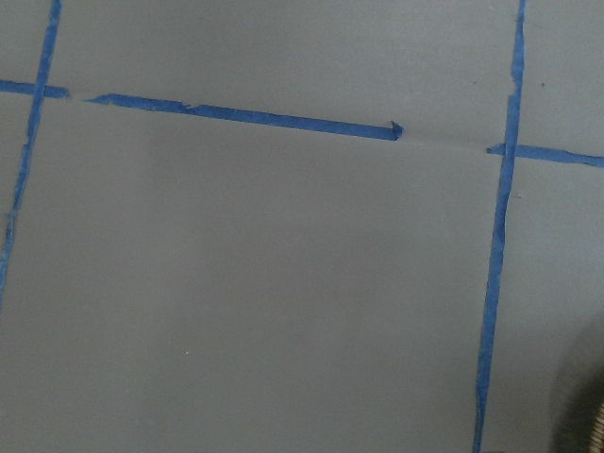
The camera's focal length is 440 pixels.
point (452, 179) depth (from camera): 351 mm.
point (99, 152) depth from viewpoint: 364 mm.
camera-to-point (45, 66) distance: 372 mm.
